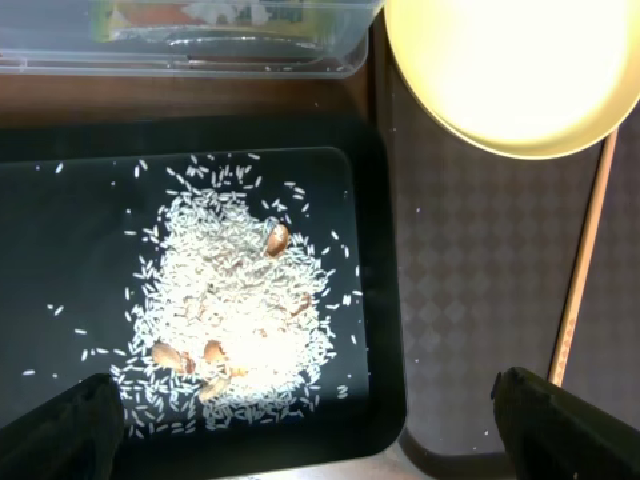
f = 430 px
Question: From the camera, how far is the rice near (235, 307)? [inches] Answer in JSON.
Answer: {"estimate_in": 10.1}

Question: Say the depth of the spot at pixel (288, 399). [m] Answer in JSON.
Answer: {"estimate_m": 0.261}

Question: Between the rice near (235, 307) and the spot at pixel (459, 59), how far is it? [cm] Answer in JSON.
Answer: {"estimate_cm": 21.4}

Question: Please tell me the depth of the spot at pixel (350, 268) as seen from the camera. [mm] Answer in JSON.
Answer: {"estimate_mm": 270}

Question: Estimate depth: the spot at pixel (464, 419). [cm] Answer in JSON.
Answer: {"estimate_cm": 27.9}

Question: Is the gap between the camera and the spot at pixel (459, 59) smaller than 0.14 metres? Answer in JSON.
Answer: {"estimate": false}

